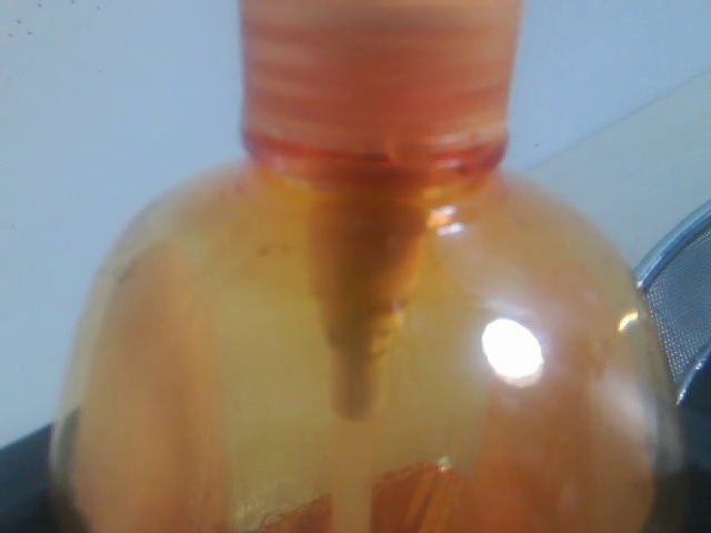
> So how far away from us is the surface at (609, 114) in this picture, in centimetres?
About 41.6cm.
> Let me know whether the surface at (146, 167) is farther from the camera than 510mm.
Nope.
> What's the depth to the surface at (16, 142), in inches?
About 15.2in.
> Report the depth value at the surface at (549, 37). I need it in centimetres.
About 38.3cm.
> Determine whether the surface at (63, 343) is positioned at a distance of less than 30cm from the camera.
Nope.
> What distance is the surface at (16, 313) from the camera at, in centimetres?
About 45.0cm.
